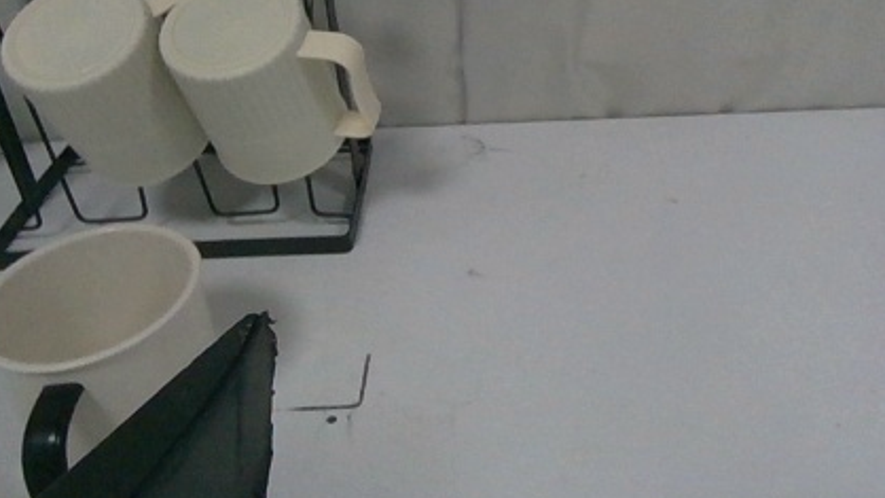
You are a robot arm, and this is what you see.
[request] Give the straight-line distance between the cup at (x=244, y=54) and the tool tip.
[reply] Roughly 14in.
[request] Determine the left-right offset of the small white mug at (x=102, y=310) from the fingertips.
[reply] 8in to the left.
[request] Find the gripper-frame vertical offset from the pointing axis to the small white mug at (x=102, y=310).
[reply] 8in down.
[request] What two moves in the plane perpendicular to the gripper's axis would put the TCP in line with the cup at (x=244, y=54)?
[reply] 6in to the left, then 4in down.
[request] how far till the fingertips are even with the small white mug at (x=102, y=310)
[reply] Roughly 9in.
